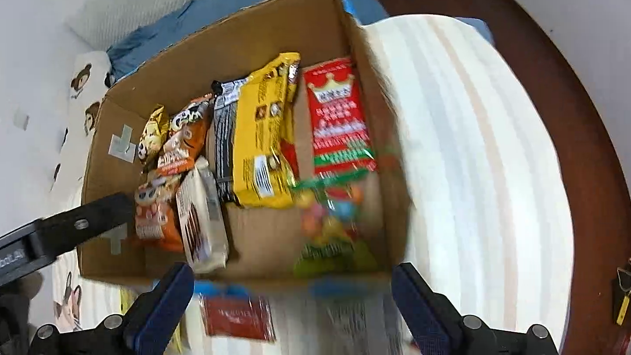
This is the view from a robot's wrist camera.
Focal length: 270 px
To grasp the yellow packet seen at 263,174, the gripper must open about 66 mm.
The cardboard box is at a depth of 257 mm.
